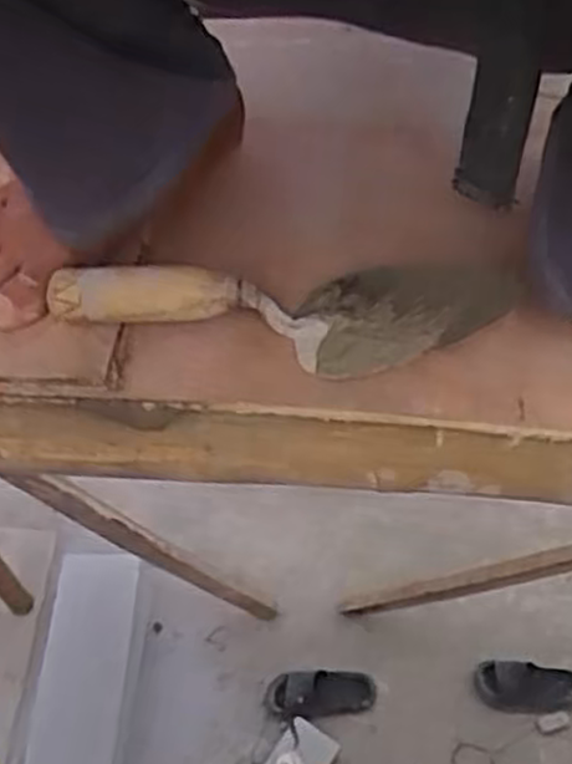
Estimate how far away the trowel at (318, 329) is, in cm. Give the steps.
Edges: (49, 314), (513, 308)
Actual size ≈ 26.7 cm
Size in the image = √((513 - 49)² + (314 - 308)²) = 464 px
Focal length ≈ 920 px
Depth = focal length · actual size / size in the image = 920 · 26.7 / 464 = 52.9 cm
